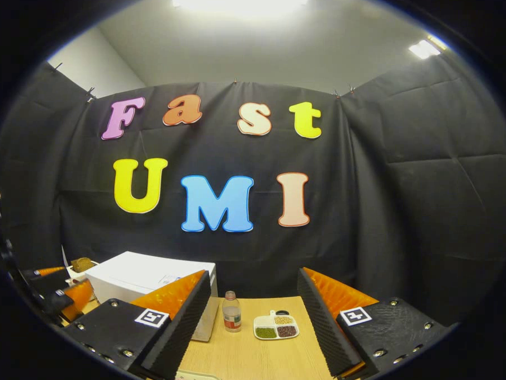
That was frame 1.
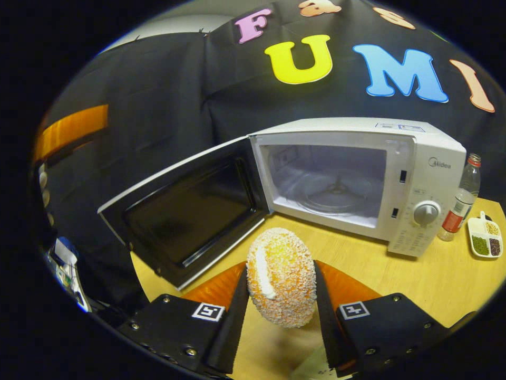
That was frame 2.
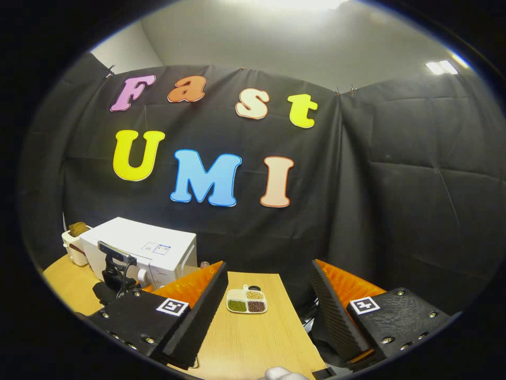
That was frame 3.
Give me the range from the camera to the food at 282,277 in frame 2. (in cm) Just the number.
10.4
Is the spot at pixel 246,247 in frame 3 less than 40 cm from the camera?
No.
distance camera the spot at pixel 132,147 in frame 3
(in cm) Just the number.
74.2
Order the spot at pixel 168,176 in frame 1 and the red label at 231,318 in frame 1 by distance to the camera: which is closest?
red label at 231,318 in frame 1
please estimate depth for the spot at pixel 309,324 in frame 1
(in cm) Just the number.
46.1
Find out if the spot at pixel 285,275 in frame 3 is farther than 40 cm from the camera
Yes.
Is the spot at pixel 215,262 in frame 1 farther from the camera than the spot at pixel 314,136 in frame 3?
No.
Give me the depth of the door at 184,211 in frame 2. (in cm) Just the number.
27.1
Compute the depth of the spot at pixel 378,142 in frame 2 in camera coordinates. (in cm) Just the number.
17.3
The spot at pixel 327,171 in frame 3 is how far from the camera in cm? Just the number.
87.9
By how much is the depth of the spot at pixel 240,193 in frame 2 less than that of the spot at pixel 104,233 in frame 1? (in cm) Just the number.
36.4
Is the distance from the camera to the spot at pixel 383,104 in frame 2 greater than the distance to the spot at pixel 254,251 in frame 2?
Yes.
